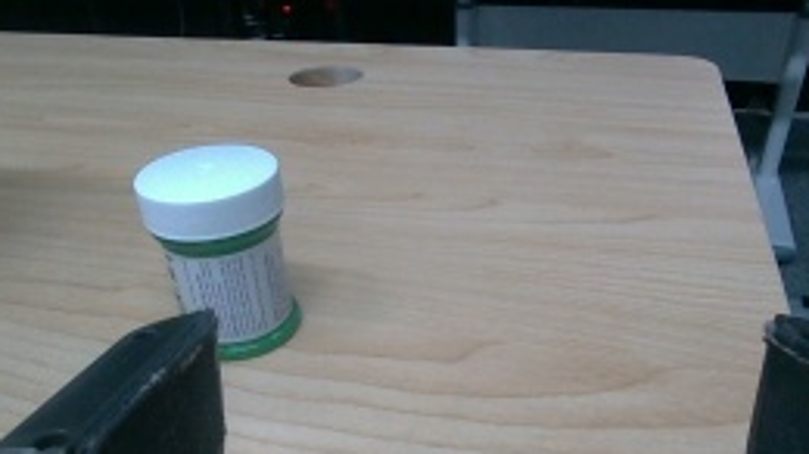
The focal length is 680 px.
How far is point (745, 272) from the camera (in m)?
0.242
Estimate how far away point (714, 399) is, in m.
0.188
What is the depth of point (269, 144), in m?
0.354
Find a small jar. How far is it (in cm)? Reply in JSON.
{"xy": [213, 188], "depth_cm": 18.1}
